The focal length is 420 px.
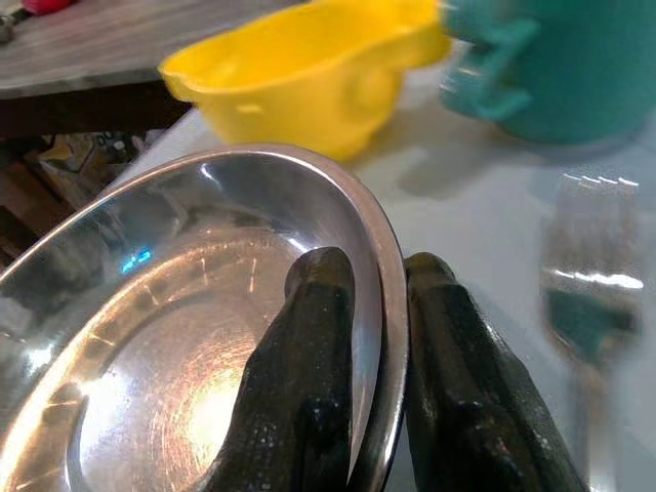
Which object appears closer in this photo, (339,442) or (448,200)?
(339,442)

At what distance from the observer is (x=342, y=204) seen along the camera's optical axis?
119mm

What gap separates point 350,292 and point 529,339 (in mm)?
74

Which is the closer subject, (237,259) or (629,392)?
(629,392)

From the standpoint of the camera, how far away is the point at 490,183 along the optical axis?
0.172 meters

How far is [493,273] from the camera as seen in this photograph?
0.145 m

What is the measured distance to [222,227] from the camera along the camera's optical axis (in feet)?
0.564

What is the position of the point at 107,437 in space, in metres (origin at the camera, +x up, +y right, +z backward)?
(-0.064, -0.072, -0.135)

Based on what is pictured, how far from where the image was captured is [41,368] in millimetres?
160

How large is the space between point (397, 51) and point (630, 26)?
7.7 cm

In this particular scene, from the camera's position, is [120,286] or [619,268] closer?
[619,268]

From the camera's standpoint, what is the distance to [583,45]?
0.135m

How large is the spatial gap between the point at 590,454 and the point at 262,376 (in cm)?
8.8

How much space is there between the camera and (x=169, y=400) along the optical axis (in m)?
0.133

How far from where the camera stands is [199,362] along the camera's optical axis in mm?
138

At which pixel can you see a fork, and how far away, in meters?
(592, 297), 0.125 meters

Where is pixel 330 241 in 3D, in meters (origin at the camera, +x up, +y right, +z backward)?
(0.000, 0.001, -0.138)

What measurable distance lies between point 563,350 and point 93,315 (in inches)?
6.82
